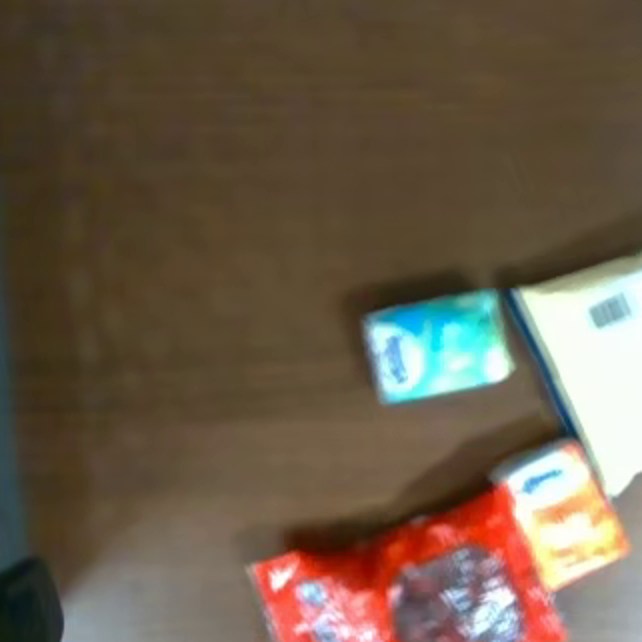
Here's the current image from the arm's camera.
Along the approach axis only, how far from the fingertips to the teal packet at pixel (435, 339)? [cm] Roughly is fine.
25 cm.
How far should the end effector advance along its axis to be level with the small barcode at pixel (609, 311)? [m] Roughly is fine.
0.27 m.
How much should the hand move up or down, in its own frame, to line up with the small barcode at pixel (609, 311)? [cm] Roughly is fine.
6 cm down.
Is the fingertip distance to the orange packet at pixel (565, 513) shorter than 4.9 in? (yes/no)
No.
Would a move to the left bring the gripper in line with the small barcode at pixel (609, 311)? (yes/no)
No.
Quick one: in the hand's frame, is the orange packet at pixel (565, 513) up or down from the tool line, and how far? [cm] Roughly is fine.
17 cm down.
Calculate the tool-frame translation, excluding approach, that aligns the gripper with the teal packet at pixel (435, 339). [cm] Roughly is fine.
3 cm right / 7 cm down.
